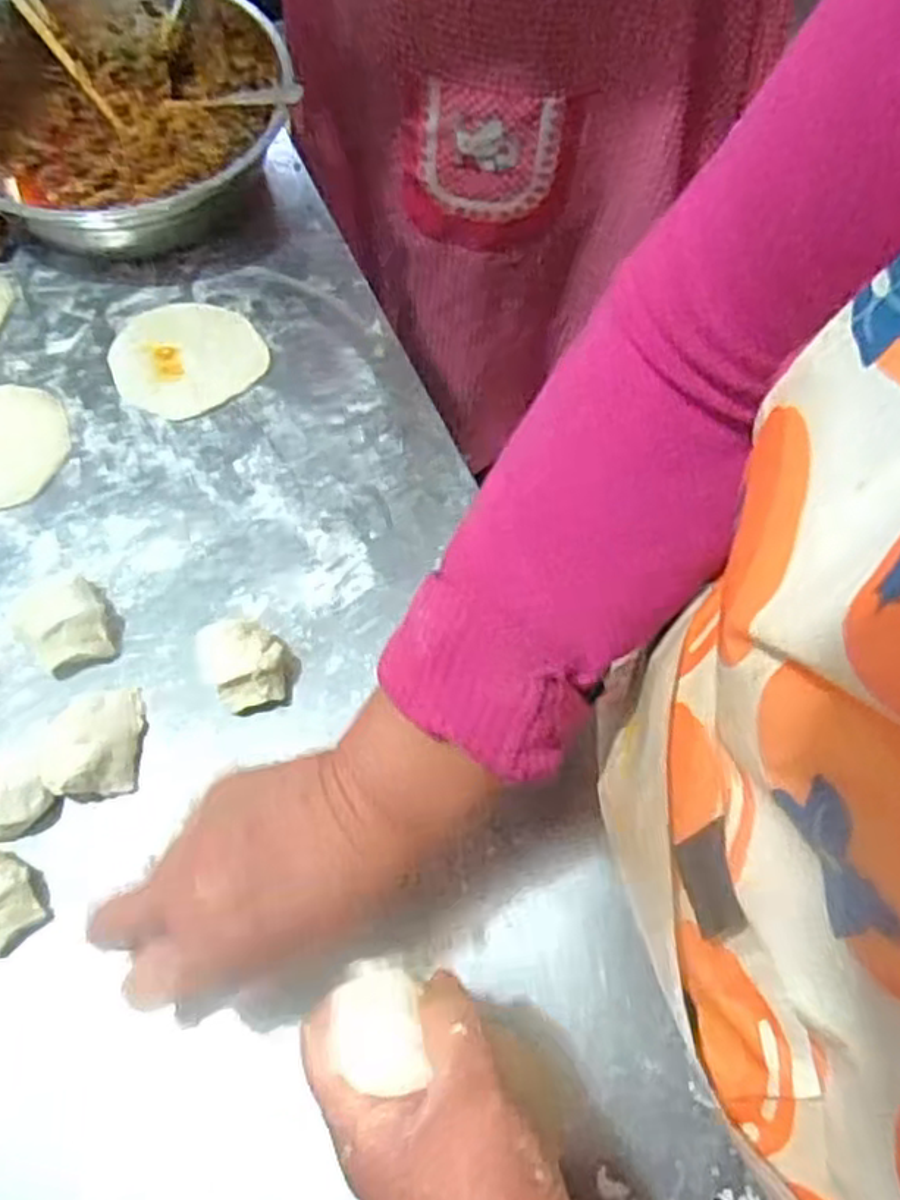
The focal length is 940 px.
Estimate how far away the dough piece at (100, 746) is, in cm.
51.4
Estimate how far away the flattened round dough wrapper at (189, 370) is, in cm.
63.5
